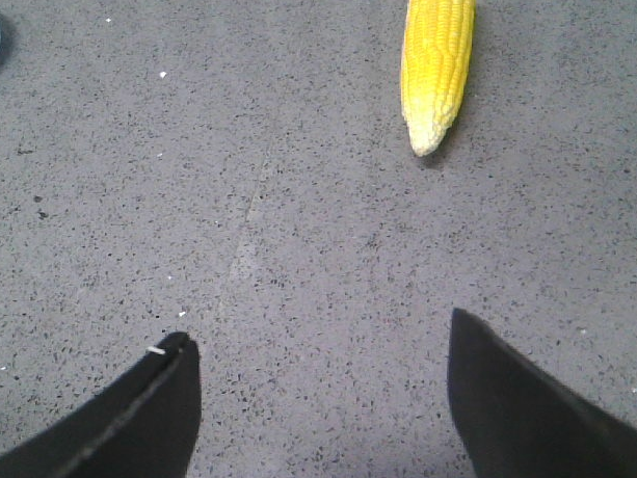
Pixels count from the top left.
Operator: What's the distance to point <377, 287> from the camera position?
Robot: 11.8 in
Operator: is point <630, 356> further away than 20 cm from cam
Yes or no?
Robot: yes
